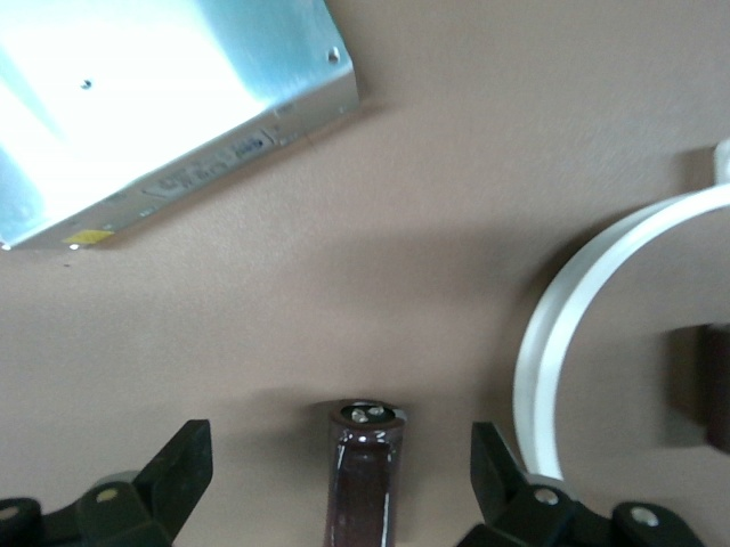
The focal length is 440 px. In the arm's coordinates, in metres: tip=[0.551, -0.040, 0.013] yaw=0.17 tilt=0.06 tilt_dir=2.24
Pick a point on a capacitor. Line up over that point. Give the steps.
Capacitor: pixel (365, 470)
Where the gripper would land: (340, 445)
Gap right in the image ≈ 0.010 m
Gap up in the image ≈ -0.007 m
Image right, in the arm's axes = (cos(yaw), sin(yaw)) = (cos(0.17), sin(0.17)) = (0.986, 0.169)
Image up, in the arm's axes = (-sin(yaw), cos(yaw)) = (-0.169, 0.986)
Move = gap right × image right + gap up × image up = 0.010 × (0.986, 0.169) + (-0.007) × (-0.169, 0.986) = (0.011, -0.005) m
New position = tip + move = (0.551, -0.040) + (0.011, -0.005) = (0.562, -0.045) m
Distance to move = √(0.011² + (-0.005)²) = 0.012 m
Lined up before the move (within 0.02 m)? 0.012 < 0.02, so yes
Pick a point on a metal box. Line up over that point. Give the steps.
Metal box: pixel (148, 104)
Where the gripper would land: (340, 445)
Gap right in the image ≈ -0.058 m
Gap up in the image ≈ 0.119 m
Image right, in the arm's axes = (cos(yaw), sin(yaw)) = (cos(0.17), sin(0.17)) = (0.986, 0.169)
Image up, in the arm's axes = (-sin(yaw), cos(yaw)) = (-0.169, 0.986)
Move = gap right × image right + gap up × image up = -0.058 × (0.986, 0.169) + 0.119 × (-0.169, 0.986) = (-0.077, 0.108) m
New position = tip + move = (0.551, -0.040) + (-0.077, 0.108) = (0.474, 0.068) m
Distance to move = √((-0.077)² + 0.108²) = 0.133 m
Lined up before the move (within 0.02 m)? 0.133 ≥ 0.02, so no
